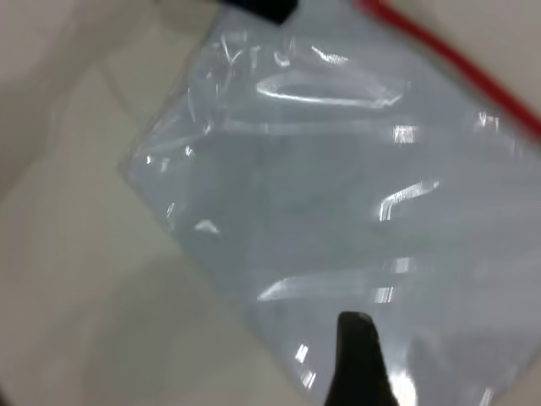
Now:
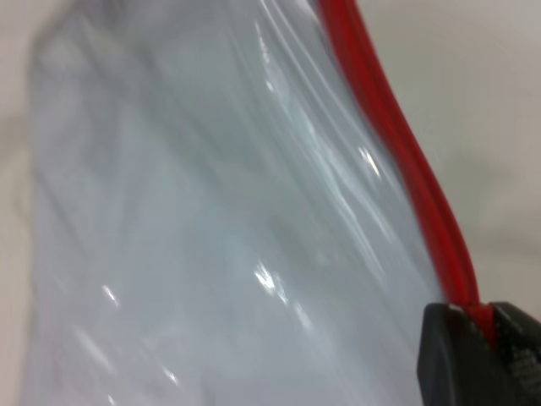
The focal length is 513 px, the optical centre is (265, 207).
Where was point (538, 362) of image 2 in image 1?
on the gripper
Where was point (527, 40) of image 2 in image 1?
out of view
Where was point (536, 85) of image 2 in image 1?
[469, 11]
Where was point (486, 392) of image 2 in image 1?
on the gripper
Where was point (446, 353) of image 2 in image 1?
on the gripper
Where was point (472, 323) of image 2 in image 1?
on the gripper
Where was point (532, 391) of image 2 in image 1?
on the gripper
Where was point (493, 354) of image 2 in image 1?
on the gripper
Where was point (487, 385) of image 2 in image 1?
on the gripper
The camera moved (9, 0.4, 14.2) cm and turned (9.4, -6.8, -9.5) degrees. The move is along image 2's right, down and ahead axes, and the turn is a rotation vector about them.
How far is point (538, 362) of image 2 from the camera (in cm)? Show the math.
Same point in image 1: it moves with the camera, so can't triangulate
Depth ≈ 10.0 cm
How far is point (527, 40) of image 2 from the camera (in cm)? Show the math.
Same point in image 1: out of view, so can't triangulate
Depth ≈ 25.1 cm
